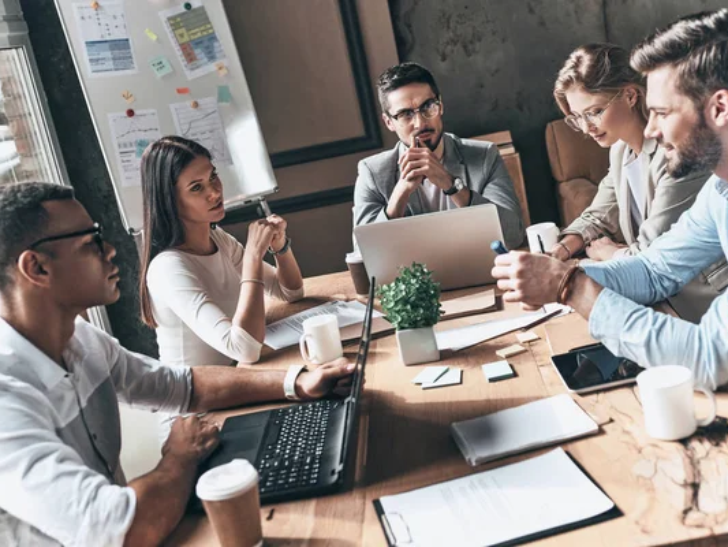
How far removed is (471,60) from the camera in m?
4.19

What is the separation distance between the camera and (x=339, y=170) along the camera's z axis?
413 cm

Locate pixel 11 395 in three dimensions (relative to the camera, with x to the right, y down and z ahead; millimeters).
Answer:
(-530, 184, 1209)

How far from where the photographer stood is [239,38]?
13.2ft

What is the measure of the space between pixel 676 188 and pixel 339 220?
232 centimetres

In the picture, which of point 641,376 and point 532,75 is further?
point 532,75

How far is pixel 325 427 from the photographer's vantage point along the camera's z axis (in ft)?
4.62

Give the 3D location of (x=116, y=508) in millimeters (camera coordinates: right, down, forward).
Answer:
(-345, 327, 1120)

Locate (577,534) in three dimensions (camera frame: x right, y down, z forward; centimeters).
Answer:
(27, 32, 99)

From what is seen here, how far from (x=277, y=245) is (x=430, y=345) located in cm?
89

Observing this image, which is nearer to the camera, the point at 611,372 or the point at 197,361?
the point at 611,372

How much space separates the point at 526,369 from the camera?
5.05ft

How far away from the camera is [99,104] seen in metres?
3.49

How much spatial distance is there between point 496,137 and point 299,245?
3.82 ft

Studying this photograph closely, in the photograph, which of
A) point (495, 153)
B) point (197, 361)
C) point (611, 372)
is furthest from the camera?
point (495, 153)

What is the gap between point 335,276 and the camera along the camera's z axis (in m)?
2.63

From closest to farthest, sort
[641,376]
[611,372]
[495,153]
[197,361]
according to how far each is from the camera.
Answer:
1. [641,376]
2. [611,372]
3. [197,361]
4. [495,153]

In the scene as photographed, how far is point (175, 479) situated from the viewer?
124 cm

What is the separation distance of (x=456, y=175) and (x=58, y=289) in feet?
5.43

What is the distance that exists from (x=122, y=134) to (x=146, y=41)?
0.42 meters

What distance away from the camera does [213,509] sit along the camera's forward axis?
1.06 m

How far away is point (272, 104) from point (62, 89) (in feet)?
3.36

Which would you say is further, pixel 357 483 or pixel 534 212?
pixel 534 212
